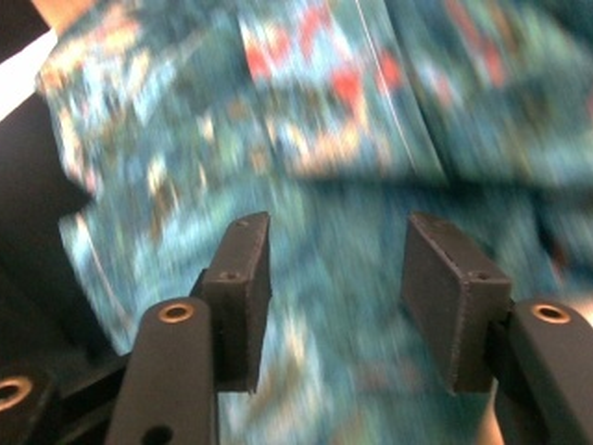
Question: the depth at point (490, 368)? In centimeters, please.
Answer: 7.1 centimeters

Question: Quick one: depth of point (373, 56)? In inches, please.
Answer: 5.5 inches

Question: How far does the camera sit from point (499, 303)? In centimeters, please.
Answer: 6.9 centimeters

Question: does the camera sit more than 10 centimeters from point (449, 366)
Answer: no

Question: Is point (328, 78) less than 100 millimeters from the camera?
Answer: no

